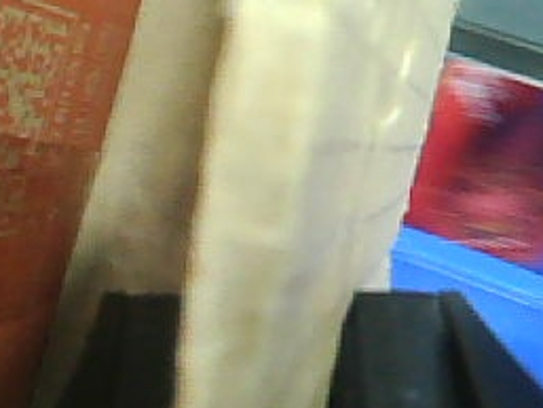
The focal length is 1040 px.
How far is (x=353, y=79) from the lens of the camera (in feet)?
0.276

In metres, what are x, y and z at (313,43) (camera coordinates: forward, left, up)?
(0.069, -0.003, 0.011)

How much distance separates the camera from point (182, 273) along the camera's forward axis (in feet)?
0.769

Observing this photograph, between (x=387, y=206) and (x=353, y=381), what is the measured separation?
0.044 m

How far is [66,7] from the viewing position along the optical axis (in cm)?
16.2

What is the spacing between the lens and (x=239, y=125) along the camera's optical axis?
7.0 cm

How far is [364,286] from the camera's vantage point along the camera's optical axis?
0.403 ft

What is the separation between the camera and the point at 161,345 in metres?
0.102

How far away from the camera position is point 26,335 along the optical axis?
189 mm

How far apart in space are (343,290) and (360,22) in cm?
3.2

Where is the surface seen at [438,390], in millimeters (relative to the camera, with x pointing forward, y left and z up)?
(94, -15, -16)

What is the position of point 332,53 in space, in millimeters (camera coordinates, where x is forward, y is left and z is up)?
(72, -4, 10)

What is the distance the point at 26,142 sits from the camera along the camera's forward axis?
0.528 feet

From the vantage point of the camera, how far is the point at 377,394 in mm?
92
